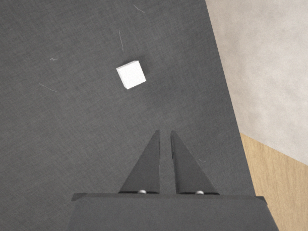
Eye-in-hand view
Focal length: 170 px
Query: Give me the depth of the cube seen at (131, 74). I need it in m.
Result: That's 0.233 metres.
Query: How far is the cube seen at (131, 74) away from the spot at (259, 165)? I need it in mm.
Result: I'd say 1644 millimetres.
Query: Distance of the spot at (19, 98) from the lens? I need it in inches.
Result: 8.9 inches, roughly.
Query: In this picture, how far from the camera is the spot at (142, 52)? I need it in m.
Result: Somewhere near 0.258 metres.
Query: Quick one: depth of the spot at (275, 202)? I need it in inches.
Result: The depth is 68.6 inches.
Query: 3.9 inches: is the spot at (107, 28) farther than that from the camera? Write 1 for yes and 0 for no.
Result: 1
